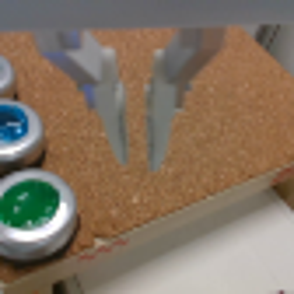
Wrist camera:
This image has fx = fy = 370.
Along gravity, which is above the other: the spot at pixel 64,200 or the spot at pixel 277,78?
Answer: the spot at pixel 64,200
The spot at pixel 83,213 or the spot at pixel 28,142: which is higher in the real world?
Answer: the spot at pixel 28,142
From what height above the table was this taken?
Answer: 285 millimeters
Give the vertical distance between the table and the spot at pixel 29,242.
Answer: 33 millimeters
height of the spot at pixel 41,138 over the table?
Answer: 37 millimeters
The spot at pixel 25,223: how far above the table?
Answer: 39 millimeters
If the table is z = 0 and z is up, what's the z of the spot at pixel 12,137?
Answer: 41 millimeters
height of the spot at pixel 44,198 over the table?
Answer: 39 millimeters
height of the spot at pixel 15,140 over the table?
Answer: 41 millimeters
